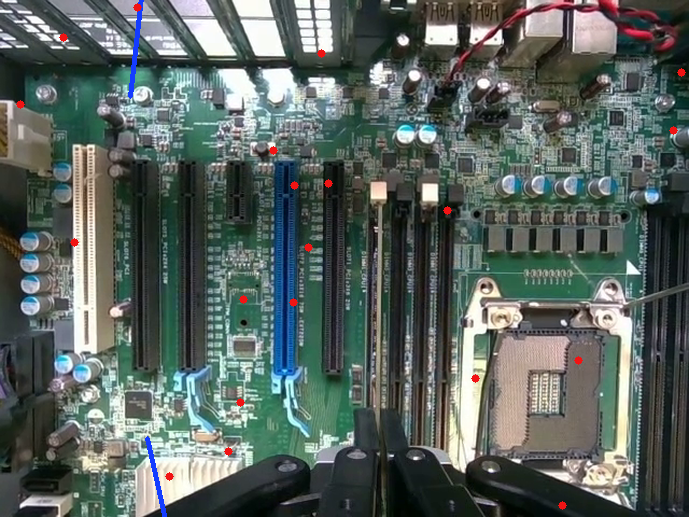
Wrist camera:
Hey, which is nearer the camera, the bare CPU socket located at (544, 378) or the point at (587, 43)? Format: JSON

{"answer": "point at (587, 43)"}

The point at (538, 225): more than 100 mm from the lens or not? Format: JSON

{"answer": true}

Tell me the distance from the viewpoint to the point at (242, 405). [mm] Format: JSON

{"answer_mm": 189}

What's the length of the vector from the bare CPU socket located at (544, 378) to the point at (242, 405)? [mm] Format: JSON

{"answer_mm": 135}

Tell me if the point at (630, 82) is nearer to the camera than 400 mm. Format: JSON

{"answer": true}

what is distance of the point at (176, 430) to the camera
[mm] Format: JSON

{"answer_mm": 190}

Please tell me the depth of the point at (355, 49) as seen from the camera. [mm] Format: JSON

{"answer_mm": 182}

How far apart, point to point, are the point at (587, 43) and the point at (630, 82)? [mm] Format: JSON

{"answer_mm": 45}

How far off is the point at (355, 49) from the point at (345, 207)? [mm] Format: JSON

{"answer_mm": 68}

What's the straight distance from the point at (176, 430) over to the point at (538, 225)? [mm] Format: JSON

{"answer_mm": 186}

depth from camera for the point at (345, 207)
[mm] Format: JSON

{"answer_mm": 186}

